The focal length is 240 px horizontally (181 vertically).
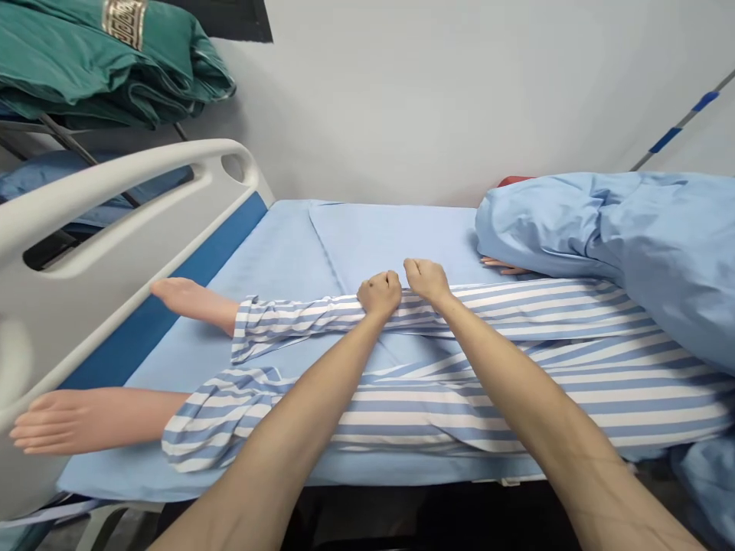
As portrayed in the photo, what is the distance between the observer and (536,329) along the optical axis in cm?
40.4

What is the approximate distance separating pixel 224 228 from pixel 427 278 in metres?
0.550

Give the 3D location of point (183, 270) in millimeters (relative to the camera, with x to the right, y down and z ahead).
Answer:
(-357, -13, 529)

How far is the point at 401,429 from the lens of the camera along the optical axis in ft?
0.932

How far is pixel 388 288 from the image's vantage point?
392 mm

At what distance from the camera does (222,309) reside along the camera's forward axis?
0.423 m

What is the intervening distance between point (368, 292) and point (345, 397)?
0.658 feet

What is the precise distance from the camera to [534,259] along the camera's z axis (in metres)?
0.494

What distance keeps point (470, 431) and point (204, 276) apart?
2.040 ft

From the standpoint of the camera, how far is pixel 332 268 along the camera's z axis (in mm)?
614

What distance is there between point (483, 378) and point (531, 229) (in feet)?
1.357

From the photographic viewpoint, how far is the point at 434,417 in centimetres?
28.5

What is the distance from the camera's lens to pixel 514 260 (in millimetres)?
545

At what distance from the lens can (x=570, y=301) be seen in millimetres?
409

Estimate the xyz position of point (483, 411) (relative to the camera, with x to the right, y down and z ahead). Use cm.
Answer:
(15.1, 23.0, 28.7)

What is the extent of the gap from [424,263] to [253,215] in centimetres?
62.7

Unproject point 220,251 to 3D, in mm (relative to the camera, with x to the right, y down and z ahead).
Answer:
(-347, -77, 632)

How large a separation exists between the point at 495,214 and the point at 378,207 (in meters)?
0.440
